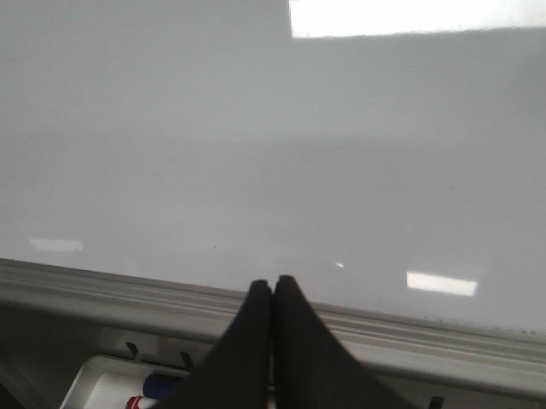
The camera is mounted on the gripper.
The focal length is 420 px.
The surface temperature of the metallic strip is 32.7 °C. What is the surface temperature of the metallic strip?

The surface temperature of the metallic strip is 32.7 °C.

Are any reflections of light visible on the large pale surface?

Yes, bright reflections of light are visible on the large pale surface.

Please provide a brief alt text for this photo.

A dark gripper is positioned in front of a glossy pale surface bordered by a metallic strip.

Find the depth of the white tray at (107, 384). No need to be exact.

0.28 metres

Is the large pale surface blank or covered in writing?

Blank

